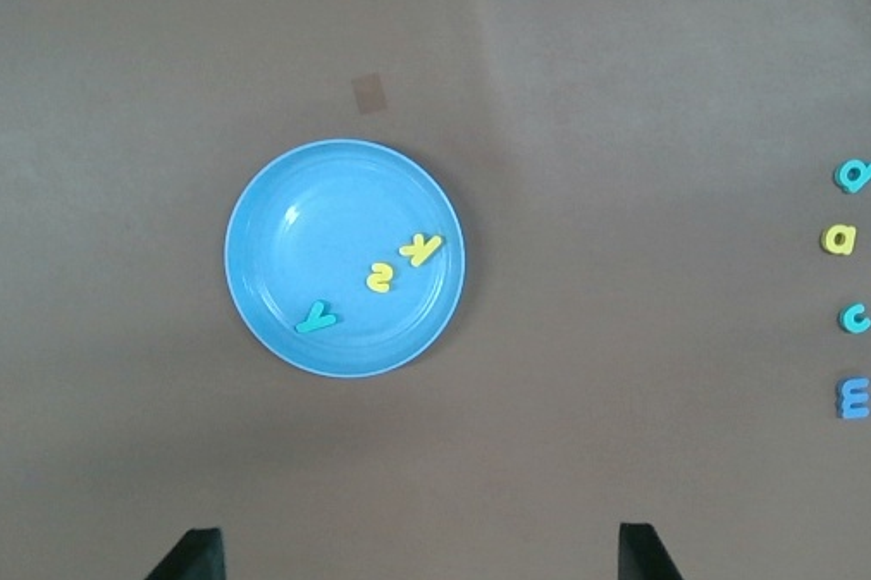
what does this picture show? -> A top-down view of a brown surface with a round blue plate holding three small letters, and four more letters along the right edge.
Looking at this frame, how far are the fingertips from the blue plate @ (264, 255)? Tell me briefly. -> 43.9 cm away.
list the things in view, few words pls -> Blue plate, small toy letters, dark gripper tips
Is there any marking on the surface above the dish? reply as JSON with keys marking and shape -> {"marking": "darker brown patch", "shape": "roughly square"}
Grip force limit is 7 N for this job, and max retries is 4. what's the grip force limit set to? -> The grip force limit is 7 N.
